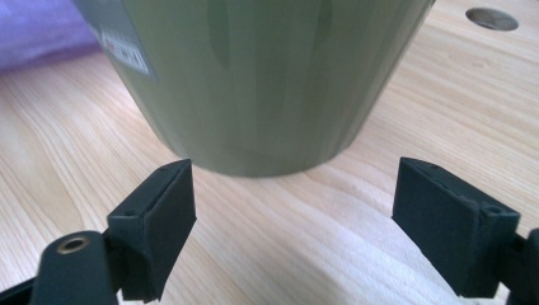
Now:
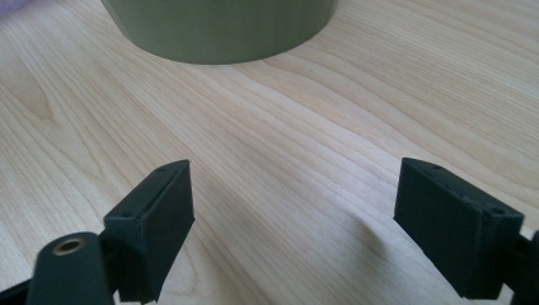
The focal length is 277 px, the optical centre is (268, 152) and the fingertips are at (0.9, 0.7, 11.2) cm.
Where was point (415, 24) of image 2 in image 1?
[447, 130]
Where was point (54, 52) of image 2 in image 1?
[88, 158]
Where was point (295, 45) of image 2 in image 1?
[335, 153]
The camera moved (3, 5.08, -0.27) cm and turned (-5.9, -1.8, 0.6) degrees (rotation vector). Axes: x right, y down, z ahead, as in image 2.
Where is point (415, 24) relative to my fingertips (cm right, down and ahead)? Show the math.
Match in image 1: (447, 130)
Lens distortion: small
Without the rotation = (447, 130) rotated by (5.9, 1.8, -0.6) degrees = (462, 98)
Shift in y = 98 - 24 = 74 px
Pixels from centre = 98 - 152 = -54 px
Depth = (focal length * move down - pixels from centre * move ahead) / shift = (277 * 5.08 - (-54) * (-0.27)) / 74 = (1407.16 - 14.58) / 74 = 1392.58 / 74 = 18.8 cm
Right of the camera = (x - centre x) * depth / focal length = (415 - 268) * 18.8 / 277 = 10.0 cm
Down from the camera = (y - centre y) * depth / focal length = (24 - 152) * 18.8 / 277 = -8.7 cm
From the fingertips = (right, down, depth) - fingertips = (10.0, -8.7, 18.8) - (0.9, 0.7, 11.2) = (9.1, -9.4, 7.6) cm
Between the fingers? no
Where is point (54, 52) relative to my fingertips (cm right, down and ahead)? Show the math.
Match in image 1: (88, 158)
Lens distortion: small
Without the rotation = (88, 158) rotated by (5.9, 1.8, -0.6) degrees = (100, 131)
Shift in y = 131 - 52 = 79 px
Pixels from centre = 131 - 152 = -21 px
Depth = (focal length * move down - pixels from centre * move ahead) / shift = (277 * 5.08 - (-21) * (-0.27)) / 79 = (1407.16 - 5.67) / 79 = 1401.49 / 79 = 17.7 cm
Right of the camera ~ -13.8 cm
Down from the camera ~ -6.5 cm
From the fingertips = (right, down, depth) - fingertips = (-13.8, -6.5, 17.7) - (0.9, 0.7, 11.2) = (-14.7, -7.2, 6.5) cm
Between the fingers? no
